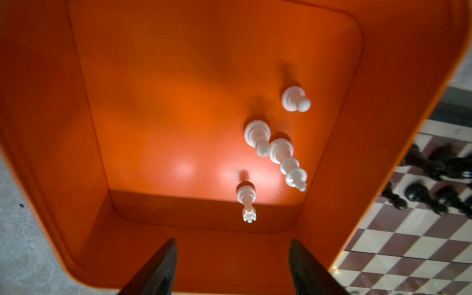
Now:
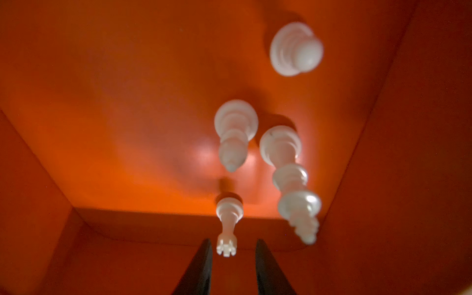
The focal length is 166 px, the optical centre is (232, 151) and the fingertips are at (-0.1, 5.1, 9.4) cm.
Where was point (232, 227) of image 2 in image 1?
[251, 204]
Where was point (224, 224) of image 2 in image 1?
[245, 202]
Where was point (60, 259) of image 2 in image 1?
[97, 232]
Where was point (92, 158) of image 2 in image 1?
[147, 149]
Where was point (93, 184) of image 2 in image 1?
[138, 169]
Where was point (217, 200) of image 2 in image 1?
[238, 187]
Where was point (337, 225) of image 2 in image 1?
[312, 204]
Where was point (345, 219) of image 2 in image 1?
[316, 198]
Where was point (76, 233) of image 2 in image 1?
[106, 213]
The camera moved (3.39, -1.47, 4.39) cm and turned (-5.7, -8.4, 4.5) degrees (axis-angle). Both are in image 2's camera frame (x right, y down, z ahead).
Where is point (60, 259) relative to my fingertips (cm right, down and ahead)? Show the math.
Match in image 1: (97, 232)
Lens distortion: small
Without the rotation = (97, 232) rotated by (5.7, 8.4, -4.5) degrees = (143, 214)
Parallax in x = 143 - 60 = 83 px
Pixels from centre = 143 - 232 = -89 px
Depth = (focal length * move right - pixels from centre * move ahead) / parallax = (166 * 3.39 - (-89) * 4.39) / 83 = (562.74 - (-390.71)) / 83 = 953.45 / 83 = 11.5 cm
Right of the camera ≈ -12.0 cm
Down from the camera ≈ 7.0 cm
From the fingertips = (right, down, depth) - fingertips = (-12.0, 7.0, 11.5) - (-0.1, 5.1, 9.4) = (-11.9, 1.9, 2.1) cm
Between the fingers? no
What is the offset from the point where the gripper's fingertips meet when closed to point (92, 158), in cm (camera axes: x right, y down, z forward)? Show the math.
Match in image 1: (147, 149)
Lens distortion: small
Without the rotation = (147, 149) rotated by (5.7, 8.4, -4.5) degrees = (175, 138)
Parallax in x = 175 - 92 = 83 px
Pixels from centre = 175 - 232 = -57 px
Depth = (focal length * move right - pixels from centre * move ahead) / parallax = (166 * 3.39 - (-57) * 4.39) / 83 = (562.74 - (-250.23)) / 83 = 812.97 / 83 = 9.8 cm
Right of the camera = (x - centre x) * depth / focal length = (92 - 232) * 9.8 / 166 = -8.3 cm
Down from the camera = (y - centre y) * depth / focal length = (158 - 151) * 9.8 / 166 = 0.4 cm
From the fingertips = (right, down, depth) - fingertips = (-8.3, 0.4, 9.8) - (-0.1, 5.1, 9.4) = (-8.2, -4.7, 0.4) cm
Between the fingers? no
